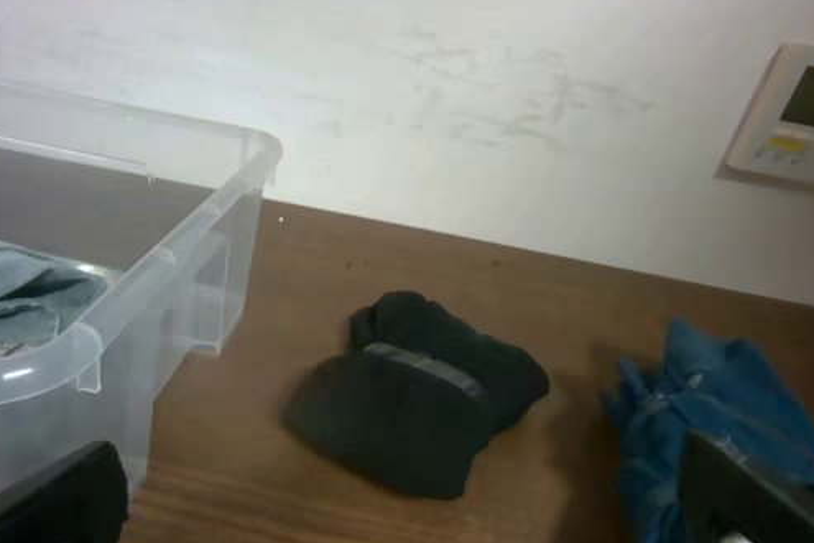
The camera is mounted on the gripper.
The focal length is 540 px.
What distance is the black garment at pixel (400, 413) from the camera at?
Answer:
Roughly 29.7 cm.
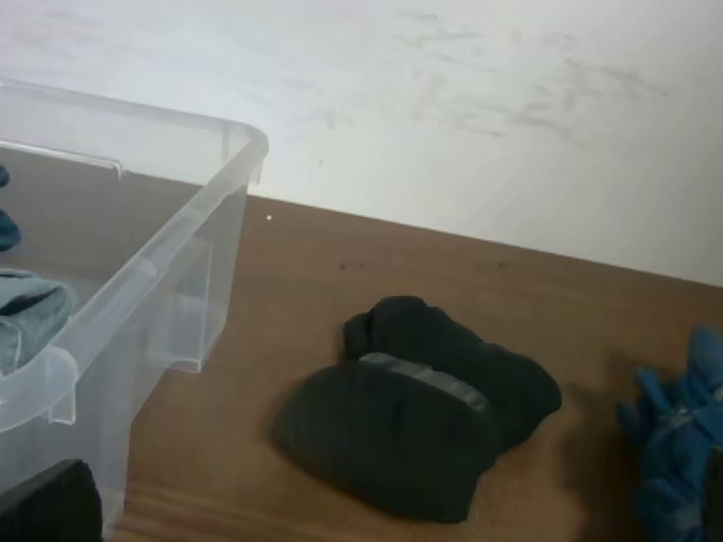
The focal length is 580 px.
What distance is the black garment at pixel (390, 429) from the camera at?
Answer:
Roughly 29.9 cm.
